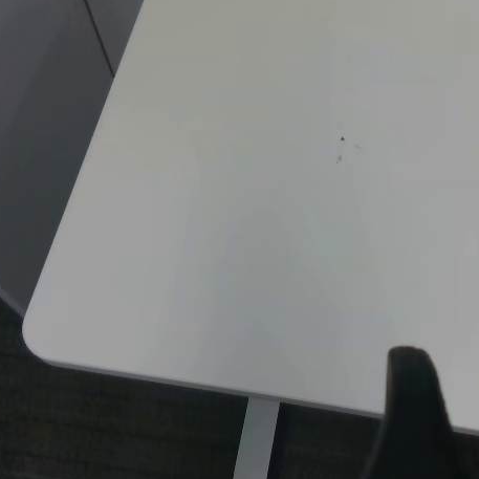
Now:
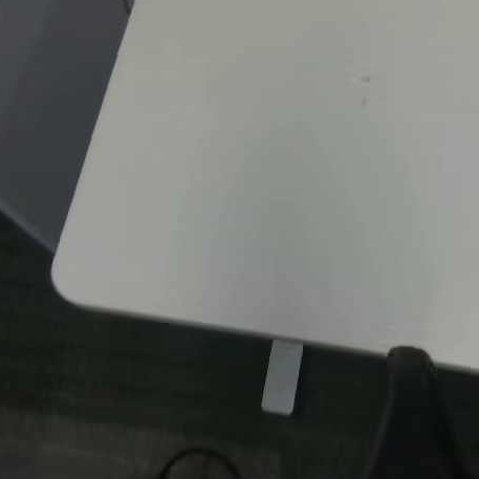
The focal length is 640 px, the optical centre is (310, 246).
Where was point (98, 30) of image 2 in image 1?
[79, 100]
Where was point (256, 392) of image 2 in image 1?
[227, 469]
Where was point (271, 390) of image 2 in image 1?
[243, 466]
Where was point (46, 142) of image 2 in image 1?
[22, 205]
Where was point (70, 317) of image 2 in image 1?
[36, 389]
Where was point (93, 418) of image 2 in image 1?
out of view
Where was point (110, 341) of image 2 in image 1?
[77, 414]
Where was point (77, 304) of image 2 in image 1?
[45, 356]
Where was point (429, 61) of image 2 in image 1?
[401, 121]
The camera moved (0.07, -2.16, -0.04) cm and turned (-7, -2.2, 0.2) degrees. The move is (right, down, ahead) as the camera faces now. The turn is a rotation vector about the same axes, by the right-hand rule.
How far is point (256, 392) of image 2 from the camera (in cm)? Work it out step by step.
Match in image 1: (227, 469)
Lens distortion: small
Without the rotation = (227, 469) rotated by (7, 2.2, -0.2) degrees = (255, 384)
Disparity in y = 384 - 392 = -8 px, too small to triangulate
Depth ≈ 129.3 cm
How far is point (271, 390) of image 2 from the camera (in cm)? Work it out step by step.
Match in image 1: (243, 466)
Lens distortion: small
Without the rotation = (243, 466) rotated by (7, 2.2, -0.2) degrees = (270, 381)
Disparity in y = 381 - 390 = -9 px, too small to triangulate
Depth ≈ 126.7 cm
